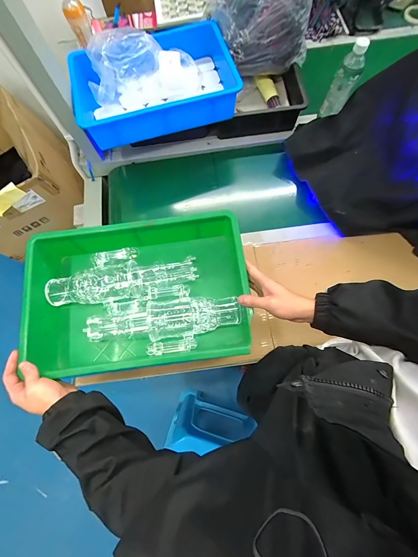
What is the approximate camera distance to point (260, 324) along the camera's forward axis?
61.7cm

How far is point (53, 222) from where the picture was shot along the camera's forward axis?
1.031 metres

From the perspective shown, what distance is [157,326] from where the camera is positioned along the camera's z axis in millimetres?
493

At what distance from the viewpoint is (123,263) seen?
511 mm

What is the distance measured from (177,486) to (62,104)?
31.20 inches

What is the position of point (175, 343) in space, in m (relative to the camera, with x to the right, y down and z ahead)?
(-0.065, 0.127, 0.490)

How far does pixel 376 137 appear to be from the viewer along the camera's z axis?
0.652m

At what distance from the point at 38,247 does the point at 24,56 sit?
385 mm

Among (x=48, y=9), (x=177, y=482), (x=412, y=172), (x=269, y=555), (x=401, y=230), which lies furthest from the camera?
(x=48, y=9)

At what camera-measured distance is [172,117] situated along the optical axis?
2.117 feet

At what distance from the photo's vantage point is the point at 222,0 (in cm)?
61.8

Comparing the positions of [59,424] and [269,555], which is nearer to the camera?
[269,555]

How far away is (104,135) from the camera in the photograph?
0.647m

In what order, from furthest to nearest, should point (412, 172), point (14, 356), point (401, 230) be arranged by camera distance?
1. point (401, 230)
2. point (412, 172)
3. point (14, 356)

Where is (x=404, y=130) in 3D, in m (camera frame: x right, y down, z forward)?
(0.488, -0.369, 0.618)

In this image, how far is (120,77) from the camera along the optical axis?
60.8 cm

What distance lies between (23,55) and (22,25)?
4.8 centimetres

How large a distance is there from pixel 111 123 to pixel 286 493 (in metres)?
0.759

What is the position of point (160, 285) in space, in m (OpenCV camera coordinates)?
(-0.099, 0.015, 0.516)

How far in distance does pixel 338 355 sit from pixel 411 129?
612 mm

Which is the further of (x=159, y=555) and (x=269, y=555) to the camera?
(x=159, y=555)

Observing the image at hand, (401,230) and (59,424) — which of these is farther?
(401,230)

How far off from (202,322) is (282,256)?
317 mm
